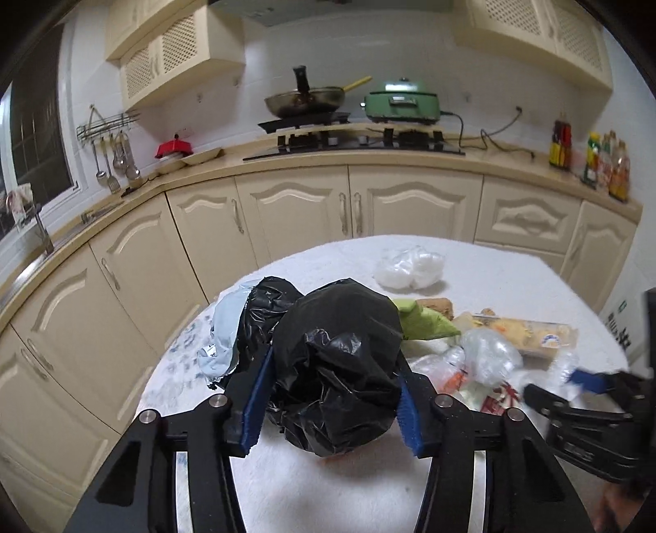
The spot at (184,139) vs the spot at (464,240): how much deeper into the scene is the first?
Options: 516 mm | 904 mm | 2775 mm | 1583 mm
516 mm
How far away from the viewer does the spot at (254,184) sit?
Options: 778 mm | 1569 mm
778 mm
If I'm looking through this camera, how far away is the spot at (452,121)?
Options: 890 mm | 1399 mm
890 mm
